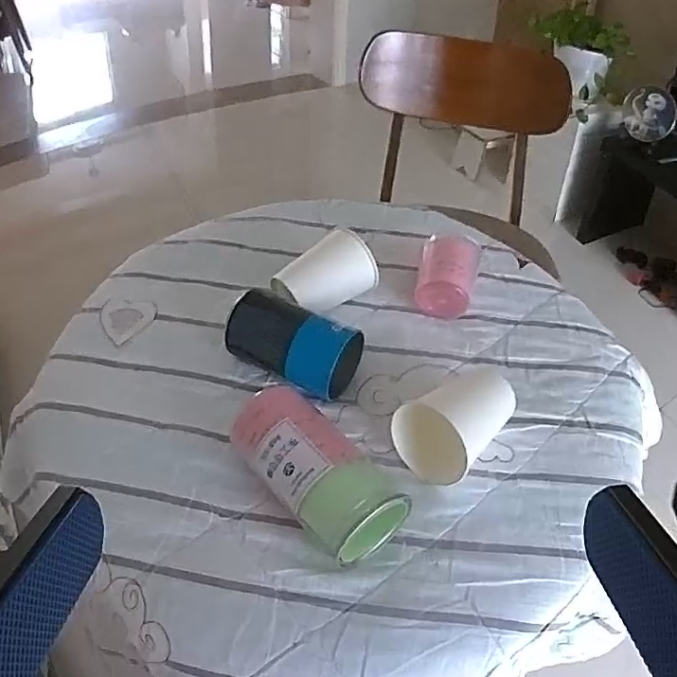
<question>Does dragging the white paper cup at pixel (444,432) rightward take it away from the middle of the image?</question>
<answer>yes</answer>
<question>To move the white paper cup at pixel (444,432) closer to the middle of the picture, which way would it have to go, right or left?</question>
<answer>left</answer>
